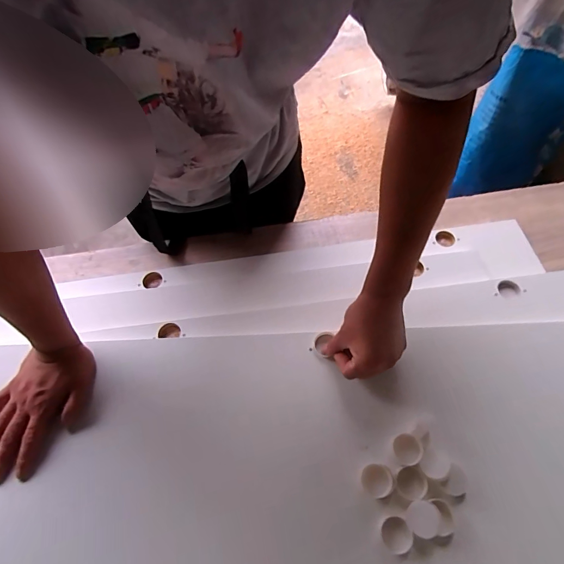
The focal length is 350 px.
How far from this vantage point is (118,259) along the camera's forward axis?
708 mm

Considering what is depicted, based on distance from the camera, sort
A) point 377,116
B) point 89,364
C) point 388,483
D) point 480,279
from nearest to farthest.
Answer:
point 388,483 < point 89,364 < point 480,279 < point 377,116

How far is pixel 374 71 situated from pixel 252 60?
2315 mm

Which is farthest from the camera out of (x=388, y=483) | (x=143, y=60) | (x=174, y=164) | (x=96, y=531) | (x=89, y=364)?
(x=96, y=531)

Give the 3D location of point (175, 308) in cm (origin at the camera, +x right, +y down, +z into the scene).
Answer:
(-18.9, 4.8, 62.4)

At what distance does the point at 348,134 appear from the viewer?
1.94m

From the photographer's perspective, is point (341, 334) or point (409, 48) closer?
point (409, 48)

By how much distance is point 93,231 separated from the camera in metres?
1.59

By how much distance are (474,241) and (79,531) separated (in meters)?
1.08

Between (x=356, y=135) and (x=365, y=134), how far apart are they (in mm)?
46

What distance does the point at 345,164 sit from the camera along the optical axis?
182.0 cm

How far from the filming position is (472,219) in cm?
72.0

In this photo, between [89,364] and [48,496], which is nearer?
[89,364]

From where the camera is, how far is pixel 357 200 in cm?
171.7

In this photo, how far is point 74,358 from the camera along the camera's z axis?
496mm

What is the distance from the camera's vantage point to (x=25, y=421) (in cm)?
46.6

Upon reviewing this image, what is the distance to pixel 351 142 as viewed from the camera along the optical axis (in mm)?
1898

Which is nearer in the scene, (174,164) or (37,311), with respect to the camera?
(174,164)

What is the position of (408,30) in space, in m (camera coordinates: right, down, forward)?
(0.105, -0.209, 0.293)

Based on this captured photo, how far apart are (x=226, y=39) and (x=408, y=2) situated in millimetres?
147

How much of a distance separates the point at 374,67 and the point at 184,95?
235.6cm

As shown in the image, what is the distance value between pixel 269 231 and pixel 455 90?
1.468ft

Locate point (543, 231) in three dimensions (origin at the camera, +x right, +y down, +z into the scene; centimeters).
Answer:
(50.3, -9.7, 67.8)
